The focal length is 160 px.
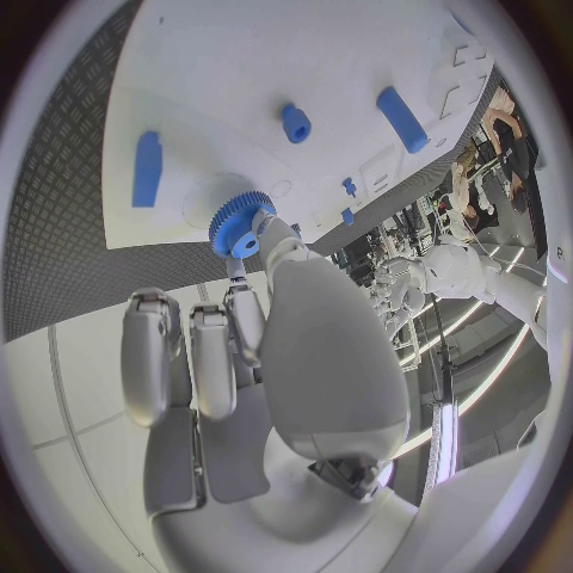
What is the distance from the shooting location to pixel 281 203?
0.586 ft

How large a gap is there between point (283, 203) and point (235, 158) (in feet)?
0.302

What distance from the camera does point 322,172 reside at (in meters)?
0.157

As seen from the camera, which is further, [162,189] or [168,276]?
[168,276]

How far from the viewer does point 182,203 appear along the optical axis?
4.20 inches

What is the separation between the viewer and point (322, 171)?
15.4cm

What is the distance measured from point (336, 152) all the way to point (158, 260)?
219mm

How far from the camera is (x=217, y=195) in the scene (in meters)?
0.121

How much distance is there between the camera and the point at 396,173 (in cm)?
20.8

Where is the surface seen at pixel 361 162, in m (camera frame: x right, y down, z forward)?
(0.099, -0.124, 0.163)

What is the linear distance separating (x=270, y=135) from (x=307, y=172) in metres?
0.066

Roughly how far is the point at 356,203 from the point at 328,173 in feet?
0.473

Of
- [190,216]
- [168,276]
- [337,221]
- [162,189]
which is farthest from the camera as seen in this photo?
[337,221]

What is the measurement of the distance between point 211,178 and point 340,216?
279 mm

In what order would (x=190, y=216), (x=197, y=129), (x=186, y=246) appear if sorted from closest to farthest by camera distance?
(x=197, y=129) < (x=190, y=216) < (x=186, y=246)

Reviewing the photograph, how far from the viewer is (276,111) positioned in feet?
0.249

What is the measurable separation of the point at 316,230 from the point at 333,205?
8.5 cm

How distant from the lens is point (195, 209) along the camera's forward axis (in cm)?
12.1

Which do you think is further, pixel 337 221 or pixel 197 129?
pixel 337 221

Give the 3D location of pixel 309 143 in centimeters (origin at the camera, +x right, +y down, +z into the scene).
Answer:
(2.4, -9.5, 11.1)

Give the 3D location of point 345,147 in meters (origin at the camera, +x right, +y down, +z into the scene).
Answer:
(0.064, -0.111, 0.129)

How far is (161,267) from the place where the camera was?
175 mm

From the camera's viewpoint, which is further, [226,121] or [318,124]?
[318,124]
